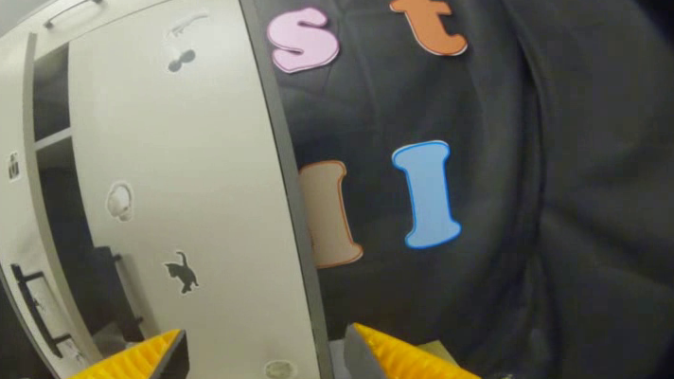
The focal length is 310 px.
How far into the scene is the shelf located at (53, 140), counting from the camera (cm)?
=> Around 31.4 centimetres
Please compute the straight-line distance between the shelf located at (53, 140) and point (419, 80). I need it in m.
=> Around 0.783 metres
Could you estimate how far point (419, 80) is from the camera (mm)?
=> Around 697 millimetres
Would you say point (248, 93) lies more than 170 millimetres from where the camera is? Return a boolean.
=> True
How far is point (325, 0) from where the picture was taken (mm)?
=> Around 771 millimetres
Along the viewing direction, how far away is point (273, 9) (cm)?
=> Around 77.6 centimetres
